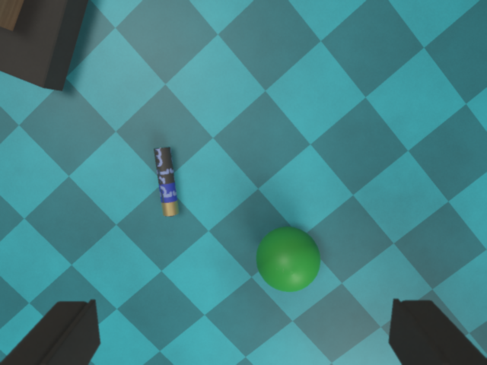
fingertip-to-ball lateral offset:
0.025 meters to the right
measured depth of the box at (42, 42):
0.187 meters
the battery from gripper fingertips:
0.126 meters
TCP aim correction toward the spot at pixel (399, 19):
0.094 meters to the right; 0.115 meters up
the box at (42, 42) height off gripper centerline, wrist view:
0.099 meters up
